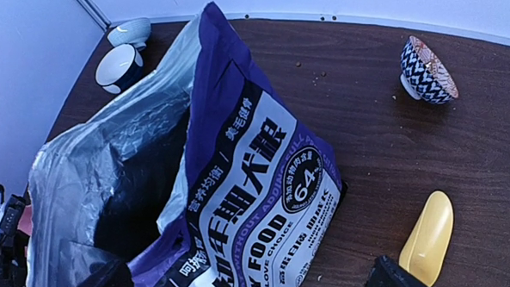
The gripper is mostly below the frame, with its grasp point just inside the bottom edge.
Input: Compute the depth of the yellow plastic scoop in camera coordinates.
Output: 28.3 centimetres
Input: how far is the hand from the bag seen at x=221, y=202 at the finger tips
Output: 10.0 centimetres
Input: Does the yellow plastic scoop lie left or right of the jaws?
Output: right
